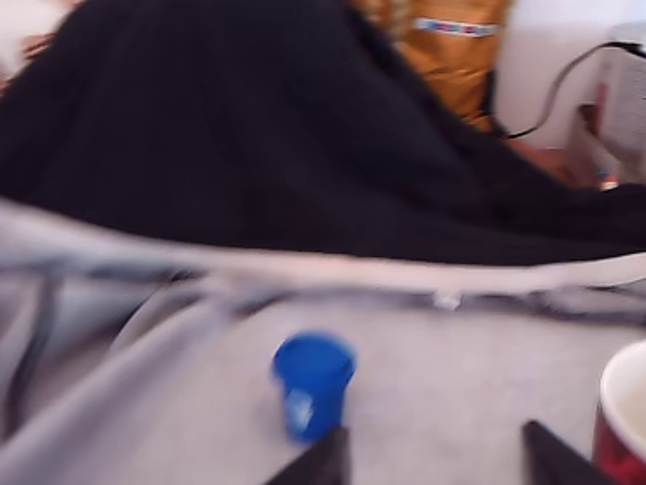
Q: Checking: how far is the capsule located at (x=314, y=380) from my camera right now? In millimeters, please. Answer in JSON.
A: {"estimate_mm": 344}
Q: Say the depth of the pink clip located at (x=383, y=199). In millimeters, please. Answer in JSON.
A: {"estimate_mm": null}
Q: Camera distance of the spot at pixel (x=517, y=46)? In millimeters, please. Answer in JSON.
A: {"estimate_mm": 708}
